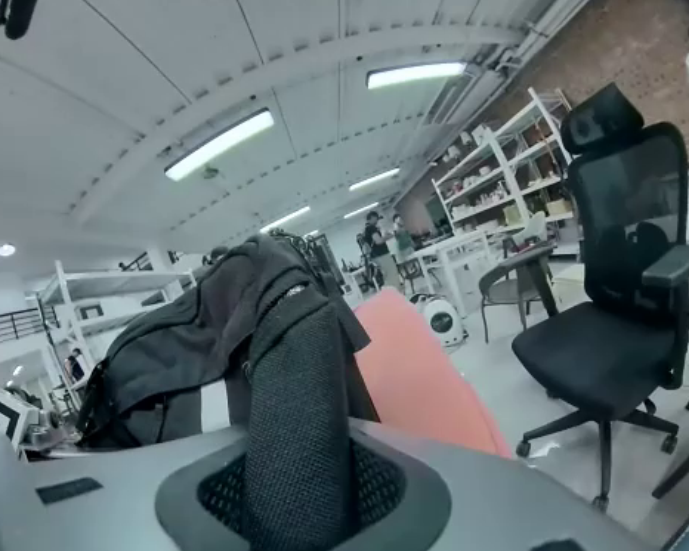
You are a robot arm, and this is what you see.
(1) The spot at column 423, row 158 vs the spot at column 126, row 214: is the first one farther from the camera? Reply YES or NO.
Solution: YES
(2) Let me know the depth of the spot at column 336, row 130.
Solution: 3.28 meters
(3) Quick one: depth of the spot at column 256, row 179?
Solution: 3.58 meters
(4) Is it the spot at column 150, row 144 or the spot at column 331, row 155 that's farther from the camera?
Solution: the spot at column 331, row 155
